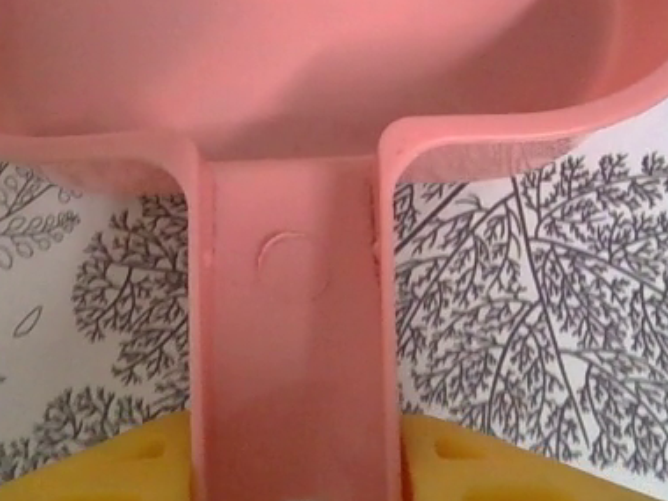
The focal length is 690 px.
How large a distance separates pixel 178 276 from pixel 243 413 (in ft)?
0.132

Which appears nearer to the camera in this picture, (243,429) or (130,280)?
(243,429)

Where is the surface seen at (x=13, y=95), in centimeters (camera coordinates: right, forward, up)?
(-6.1, 12.4, 2.9)

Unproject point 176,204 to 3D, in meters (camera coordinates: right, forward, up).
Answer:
(-0.029, 0.123, 0.008)

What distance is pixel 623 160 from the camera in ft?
0.410

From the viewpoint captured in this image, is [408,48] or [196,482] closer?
[196,482]

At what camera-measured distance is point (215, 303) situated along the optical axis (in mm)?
90

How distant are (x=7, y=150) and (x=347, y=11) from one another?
6.9 cm

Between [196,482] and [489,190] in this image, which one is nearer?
[196,482]

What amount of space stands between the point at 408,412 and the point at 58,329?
0.204 ft

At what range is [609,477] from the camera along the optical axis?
0.116 meters

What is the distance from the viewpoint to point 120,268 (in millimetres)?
121

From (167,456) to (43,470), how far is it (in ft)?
0.046

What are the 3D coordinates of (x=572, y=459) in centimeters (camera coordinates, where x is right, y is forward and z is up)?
(3.9, 11.7, -3.4)

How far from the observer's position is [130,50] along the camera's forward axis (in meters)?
0.126

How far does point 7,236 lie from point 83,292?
18mm

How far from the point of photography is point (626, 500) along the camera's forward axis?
74mm

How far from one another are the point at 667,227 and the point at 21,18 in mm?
126

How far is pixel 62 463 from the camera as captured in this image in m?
0.078

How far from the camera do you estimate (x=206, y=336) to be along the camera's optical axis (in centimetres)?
8.7

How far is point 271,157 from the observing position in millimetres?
123
